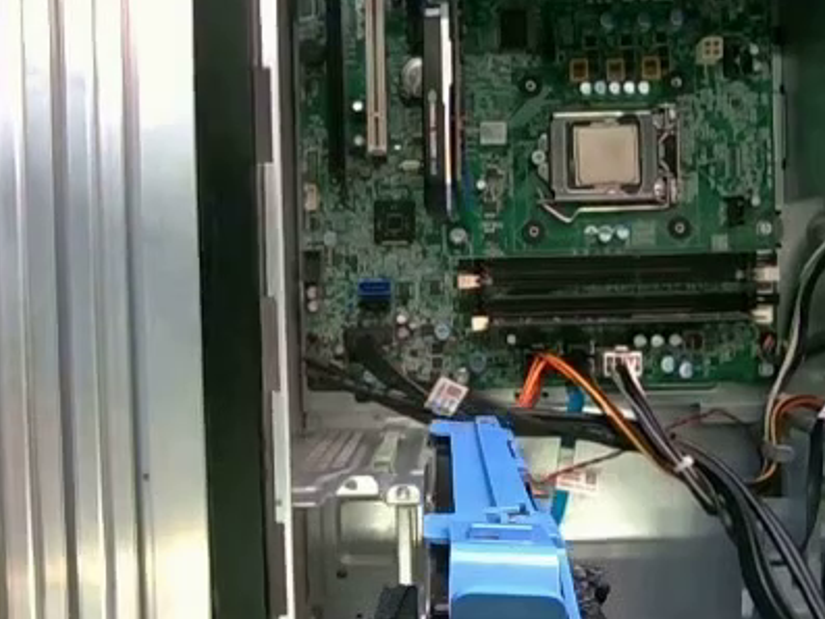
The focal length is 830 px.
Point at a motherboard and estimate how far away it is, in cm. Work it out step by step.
Position in the image: (539, 146)
Endpoints: (298, 153), (776, 153)
Size in the image = 776 - 298 = 478 px
Actual size: about 24.5 cm
Distance = focal length * actual size / size in the image = 830 * 24.5 / 478 = 42.5 cm
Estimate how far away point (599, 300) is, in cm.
41.5
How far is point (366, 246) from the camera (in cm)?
42.3
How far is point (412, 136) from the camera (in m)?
0.421
